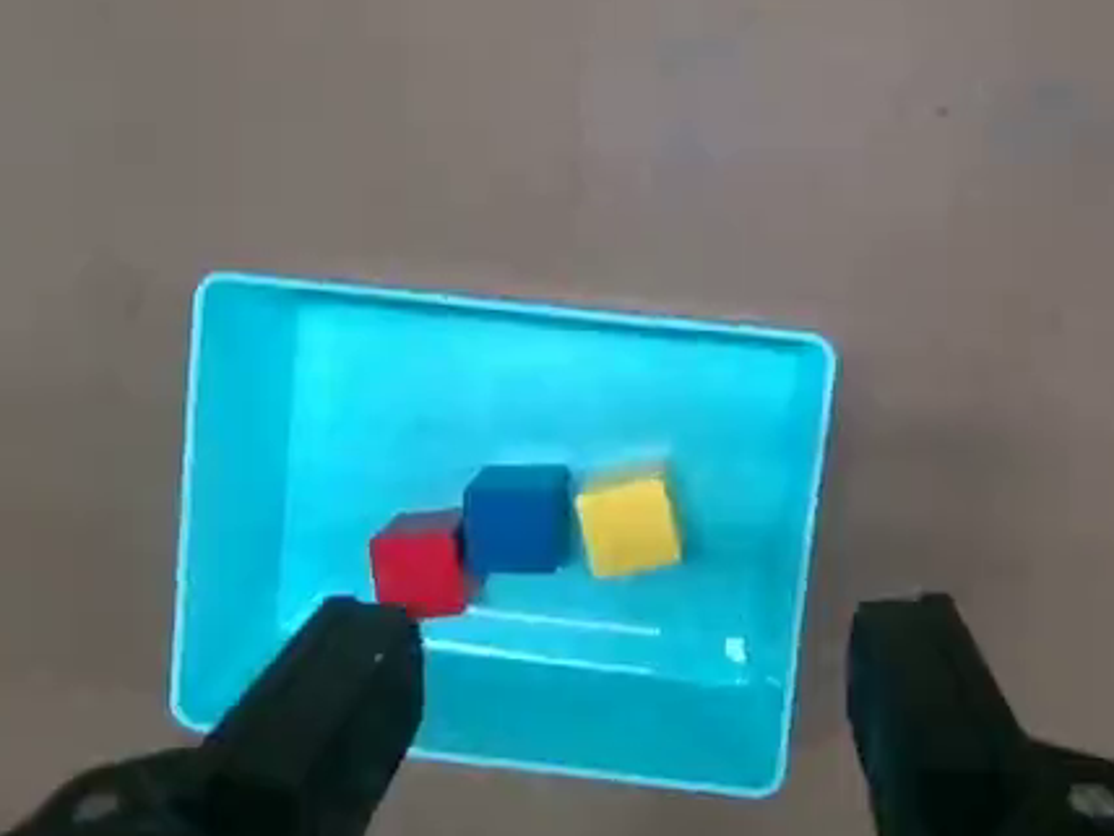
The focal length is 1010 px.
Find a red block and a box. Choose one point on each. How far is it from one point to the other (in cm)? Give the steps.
Red block: pixel (417, 563), depth ≈ 55.4 cm
Box: pixel (519, 381), depth ≈ 59.5 cm
Offset in the image plane ≈ 10.9 cm
Depth offset = 59.5 - 55.4 = 4.1 cm
Straight-line distance = √(offset in the image plane² + depth offset²) = √(10.9² + 4.1²) = 11.6 cm
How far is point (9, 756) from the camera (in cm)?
63.0
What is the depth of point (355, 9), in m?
0.580
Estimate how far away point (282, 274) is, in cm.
59.6
